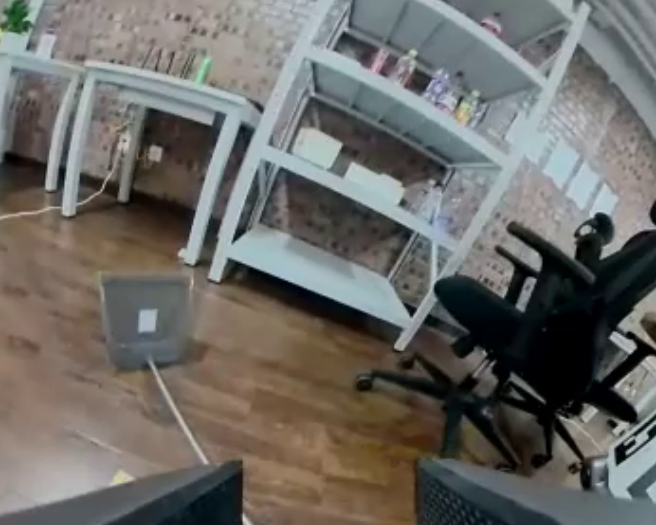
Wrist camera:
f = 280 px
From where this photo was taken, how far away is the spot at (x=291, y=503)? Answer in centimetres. Approximately 44.7cm.
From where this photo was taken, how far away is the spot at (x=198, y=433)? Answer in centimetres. Approximately 52.3cm.
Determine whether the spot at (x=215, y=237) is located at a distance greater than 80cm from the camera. Yes.
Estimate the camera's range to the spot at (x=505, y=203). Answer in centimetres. Approximately 176.0cm.
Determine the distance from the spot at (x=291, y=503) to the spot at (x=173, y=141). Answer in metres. Approximately 1.923m.
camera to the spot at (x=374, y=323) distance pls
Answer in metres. Approximately 1.551m.
